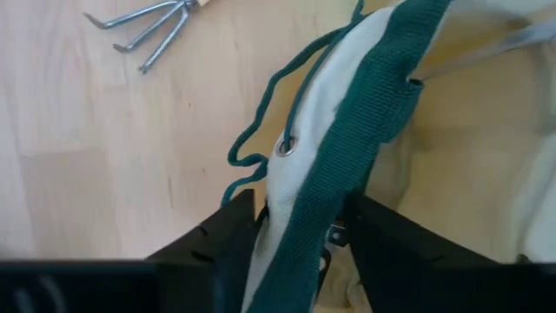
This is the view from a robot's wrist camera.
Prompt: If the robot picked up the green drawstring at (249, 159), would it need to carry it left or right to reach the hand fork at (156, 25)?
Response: Left.

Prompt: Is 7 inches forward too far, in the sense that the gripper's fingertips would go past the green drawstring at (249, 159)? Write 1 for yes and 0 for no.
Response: 1

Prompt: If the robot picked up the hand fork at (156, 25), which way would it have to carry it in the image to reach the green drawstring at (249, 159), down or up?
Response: Down.

